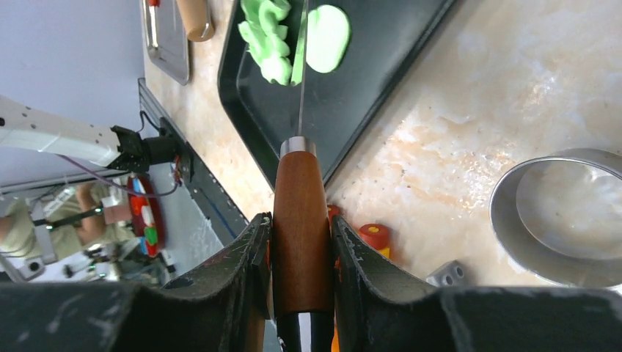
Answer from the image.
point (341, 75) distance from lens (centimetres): 30
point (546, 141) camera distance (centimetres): 19
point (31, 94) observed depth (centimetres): 77
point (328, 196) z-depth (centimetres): 35
